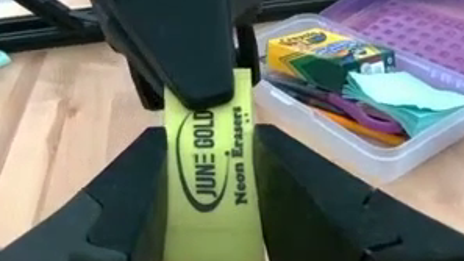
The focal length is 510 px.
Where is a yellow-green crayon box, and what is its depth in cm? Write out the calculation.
Location: (314, 55)
Edge pixels: (269, 42), (369, 73)
Span in pixels = sqrt((369 - 269)^2 + (73 - 42)^2) = 105 px
True span: about 9.9 cm
Depth = focal length * true span / span in pixels = 510 * 9.9 / 105 = 48.1 cm
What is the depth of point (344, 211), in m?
0.067
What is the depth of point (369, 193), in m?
0.073
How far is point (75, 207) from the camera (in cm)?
6.9
